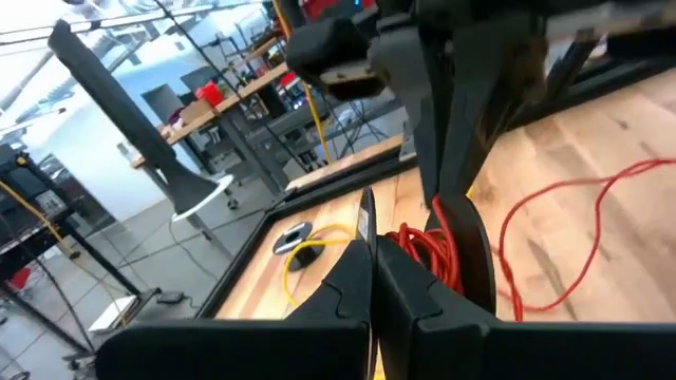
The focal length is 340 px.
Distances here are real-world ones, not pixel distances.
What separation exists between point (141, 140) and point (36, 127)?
14.211 feet

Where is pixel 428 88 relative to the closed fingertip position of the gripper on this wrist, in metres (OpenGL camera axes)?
(0.029, 0.066, -0.044)

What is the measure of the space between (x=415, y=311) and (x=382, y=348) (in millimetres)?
29

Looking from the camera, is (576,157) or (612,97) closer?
(576,157)

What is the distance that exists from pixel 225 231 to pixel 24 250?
1438 mm

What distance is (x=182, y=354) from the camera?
0.034 metres

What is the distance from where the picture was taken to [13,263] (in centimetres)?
204.8

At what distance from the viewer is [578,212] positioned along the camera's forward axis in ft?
0.985

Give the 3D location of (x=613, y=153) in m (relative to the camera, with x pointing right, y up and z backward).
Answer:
(0.272, 0.040, -0.337)

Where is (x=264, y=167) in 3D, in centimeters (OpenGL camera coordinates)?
(-57.7, 19.8, -259.2)

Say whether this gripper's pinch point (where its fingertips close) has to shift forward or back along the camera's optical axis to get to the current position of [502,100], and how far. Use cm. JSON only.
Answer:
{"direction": "forward", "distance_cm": 4.4}

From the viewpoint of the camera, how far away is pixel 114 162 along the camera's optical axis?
5.030 meters

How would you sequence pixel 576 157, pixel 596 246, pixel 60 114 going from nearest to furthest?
pixel 596 246, pixel 576 157, pixel 60 114

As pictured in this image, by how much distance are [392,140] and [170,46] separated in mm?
5242

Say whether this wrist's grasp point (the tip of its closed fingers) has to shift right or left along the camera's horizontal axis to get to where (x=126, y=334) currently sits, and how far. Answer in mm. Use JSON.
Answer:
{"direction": "left", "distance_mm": 31}

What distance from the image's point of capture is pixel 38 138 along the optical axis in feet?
15.063

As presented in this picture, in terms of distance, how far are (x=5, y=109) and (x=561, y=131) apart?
617.4 centimetres

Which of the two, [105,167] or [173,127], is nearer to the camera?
[173,127]

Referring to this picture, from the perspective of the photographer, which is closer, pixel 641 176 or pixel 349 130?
pixel 641 176

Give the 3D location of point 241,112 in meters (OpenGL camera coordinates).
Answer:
(-0.715, 0.583, -2.454)

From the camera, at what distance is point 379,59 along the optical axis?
0.162 meters

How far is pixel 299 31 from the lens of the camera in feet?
0.636

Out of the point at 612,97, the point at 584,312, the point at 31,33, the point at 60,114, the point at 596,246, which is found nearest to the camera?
the point at 584,312

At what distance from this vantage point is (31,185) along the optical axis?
2.032 metres

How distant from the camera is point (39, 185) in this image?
206.3 cm

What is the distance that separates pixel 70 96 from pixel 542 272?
6044mm

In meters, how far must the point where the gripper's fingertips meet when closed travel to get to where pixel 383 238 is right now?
0.010
